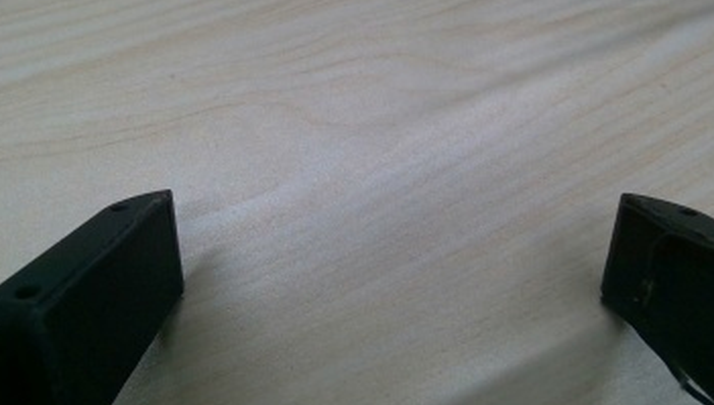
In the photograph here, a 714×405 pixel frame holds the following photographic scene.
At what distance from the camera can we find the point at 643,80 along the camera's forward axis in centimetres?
12.4

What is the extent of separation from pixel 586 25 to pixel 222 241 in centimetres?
12.3

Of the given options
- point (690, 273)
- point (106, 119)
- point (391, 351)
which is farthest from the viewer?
point (106, 119)

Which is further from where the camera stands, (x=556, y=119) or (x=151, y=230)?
(x=556, y=119)

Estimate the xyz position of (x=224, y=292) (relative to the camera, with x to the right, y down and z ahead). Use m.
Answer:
(-0.030, 0.020, 0.099)

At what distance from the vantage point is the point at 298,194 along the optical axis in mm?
109

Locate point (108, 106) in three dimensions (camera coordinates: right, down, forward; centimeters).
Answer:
(-6.8, -2.6, 11.9)

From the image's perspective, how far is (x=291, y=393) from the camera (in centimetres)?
9.1

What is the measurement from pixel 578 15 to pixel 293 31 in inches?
3.46

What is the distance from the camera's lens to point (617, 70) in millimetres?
126

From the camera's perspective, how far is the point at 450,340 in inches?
3.74

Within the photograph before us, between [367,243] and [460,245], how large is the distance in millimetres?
22

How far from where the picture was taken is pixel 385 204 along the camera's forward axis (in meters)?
0.11

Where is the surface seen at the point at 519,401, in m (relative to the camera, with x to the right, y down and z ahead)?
(0.033, 0.040, 0.090)

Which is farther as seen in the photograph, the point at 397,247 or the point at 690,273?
the point at 397,247

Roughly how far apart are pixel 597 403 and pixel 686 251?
0.135ft

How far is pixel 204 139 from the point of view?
0.12 metres

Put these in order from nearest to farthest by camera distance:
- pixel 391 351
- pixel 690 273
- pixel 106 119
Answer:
pixel 690 273, pixel 391 351, pixel 106 119

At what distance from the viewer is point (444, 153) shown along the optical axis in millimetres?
114

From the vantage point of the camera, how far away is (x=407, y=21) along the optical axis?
0.436 ft

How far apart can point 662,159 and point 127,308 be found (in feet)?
0.41

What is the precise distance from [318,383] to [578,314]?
0.06 metres

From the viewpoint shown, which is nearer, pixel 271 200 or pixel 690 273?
pixel 690 273
